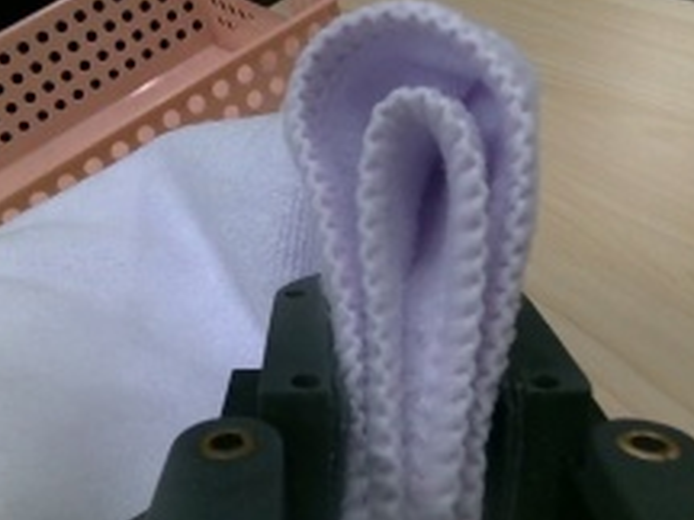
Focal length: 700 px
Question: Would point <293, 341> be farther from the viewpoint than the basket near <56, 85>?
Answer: nope

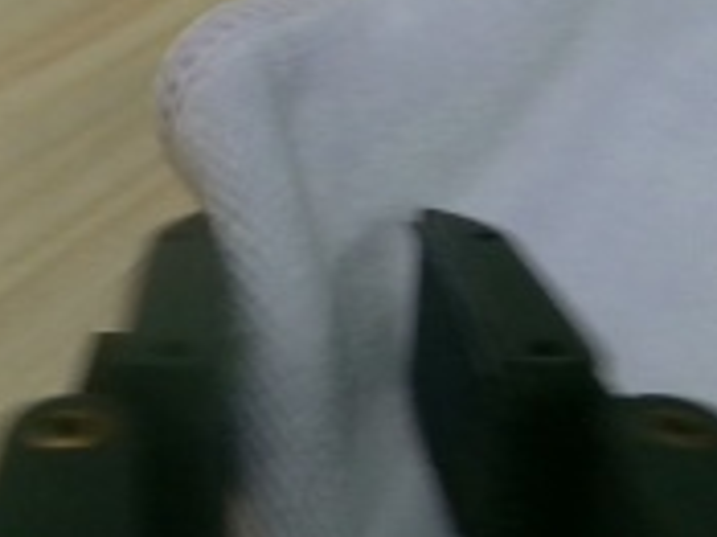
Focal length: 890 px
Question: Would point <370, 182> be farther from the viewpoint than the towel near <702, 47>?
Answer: nope

